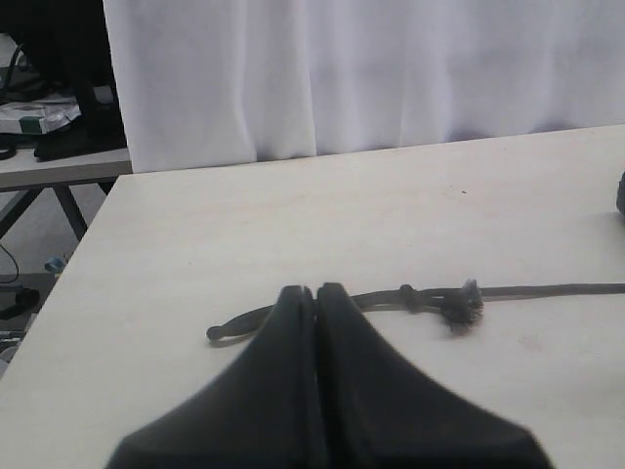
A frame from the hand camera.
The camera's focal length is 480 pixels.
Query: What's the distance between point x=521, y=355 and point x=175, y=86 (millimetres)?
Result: About 499 mm.
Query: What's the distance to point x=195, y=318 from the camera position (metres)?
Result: About 0.412 m.
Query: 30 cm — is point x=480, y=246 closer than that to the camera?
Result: No.
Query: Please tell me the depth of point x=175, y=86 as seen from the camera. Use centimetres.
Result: About 62.0 cm.
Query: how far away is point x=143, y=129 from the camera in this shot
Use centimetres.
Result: About 64.7 cm.
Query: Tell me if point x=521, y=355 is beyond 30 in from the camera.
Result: No.
